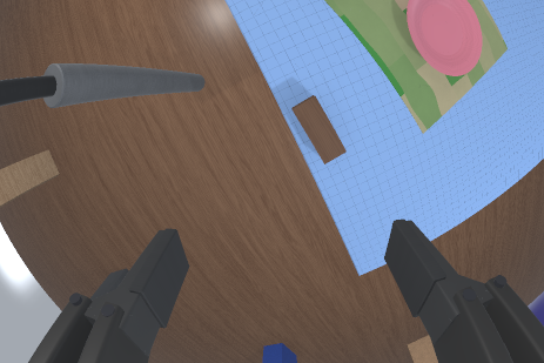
lateral and vertical fingertip move to the plate at (444, 28)	right by 26 cm, up by 16 cm
fingertips to the block at (318, 129)	23 cm
pixel (377, 14) vertical alignment error from the gripper's centerline, hand camera	up by 17 cm
the plate at (444, 28) distance from lens	28 cm
pixel (349, 159) forward distance from tips along the approach axis	25 cm
